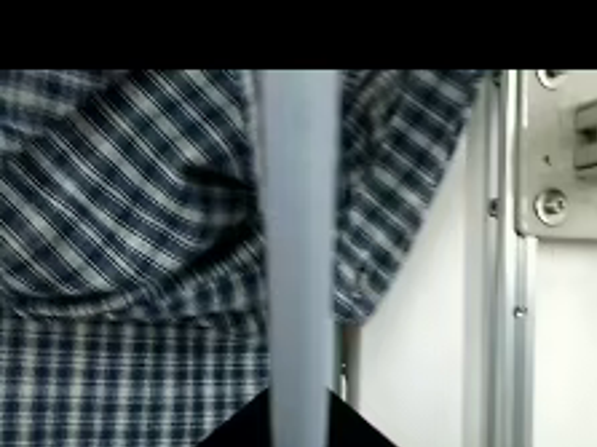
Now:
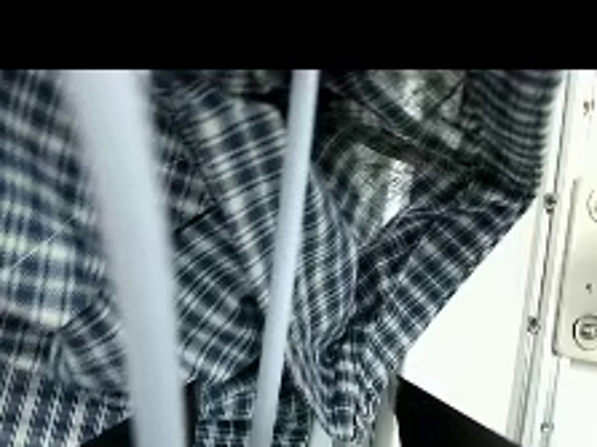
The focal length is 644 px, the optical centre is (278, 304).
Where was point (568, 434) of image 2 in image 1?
[544, 316]
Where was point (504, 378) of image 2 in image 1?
[468, 267]
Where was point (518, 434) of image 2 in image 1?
[490, 323]
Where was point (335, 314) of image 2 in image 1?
moved
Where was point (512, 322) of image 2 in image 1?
[470, 208]
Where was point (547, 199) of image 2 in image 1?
[492, 73]
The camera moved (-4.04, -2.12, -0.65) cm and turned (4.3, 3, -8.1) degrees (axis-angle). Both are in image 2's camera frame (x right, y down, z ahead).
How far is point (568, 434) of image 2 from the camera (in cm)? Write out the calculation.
Match in image 1: (544, 316)
Lens distortion: small
With the camera's turn undone = (544, 316) rotated by (-4.3, -3, 8.1) degrees = (499, 398)
Shift in x = 499 - 568 = -69 px
Pixels from centre = 499 - 278 = 221 px
Depth = (focal length * move right - pixels from centre * move ahead) / shift = (644 * (-4.04) - 221 * (-0.65)) / (-69) = (-2601.76 - (-143.65)) / (-69) = -2458.11 / (-69) = 35.6 cm
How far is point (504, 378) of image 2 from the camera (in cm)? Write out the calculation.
Match in image 1: (468, 267)
Lens distortion: small
With the camera's turn undone = (468, 267) rotated by (-4.3, -3, 8.1) degrees = (432, 340)
Shift in x = 432 - 504 = -72 px
Pixels from centre = 432 - 278 = 154 px
Depth = (focal length * move right - pixels from centre * move ahead) / shift = (644 * (-4.04) - 154 * (-0.65)) / (-72) = (-2601.76 - (-100.1)) / (-72) = -2501.66 / (-72) = 34.7 cm
